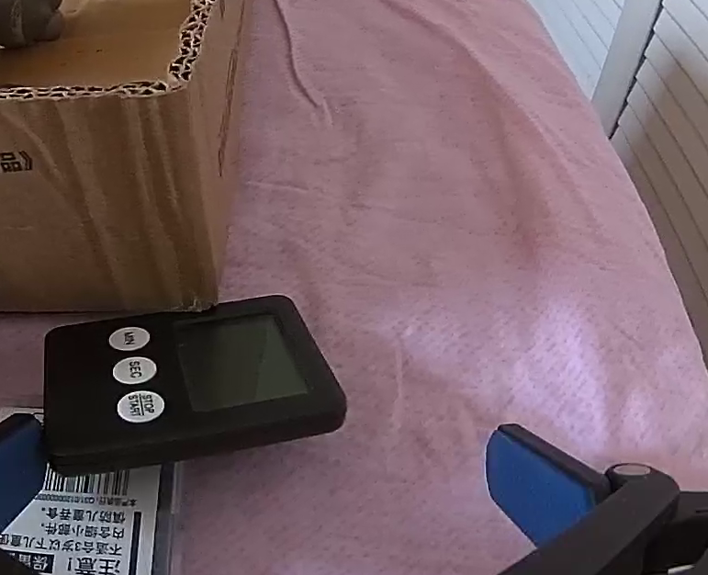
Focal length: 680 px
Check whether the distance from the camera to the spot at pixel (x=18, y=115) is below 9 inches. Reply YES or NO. YES
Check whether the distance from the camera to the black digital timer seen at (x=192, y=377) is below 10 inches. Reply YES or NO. YES
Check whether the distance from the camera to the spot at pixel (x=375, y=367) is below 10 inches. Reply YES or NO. YES
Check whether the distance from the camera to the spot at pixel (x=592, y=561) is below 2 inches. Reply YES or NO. NO
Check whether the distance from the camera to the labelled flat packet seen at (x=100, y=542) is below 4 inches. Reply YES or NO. NO
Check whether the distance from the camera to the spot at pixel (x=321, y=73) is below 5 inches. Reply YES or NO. NO
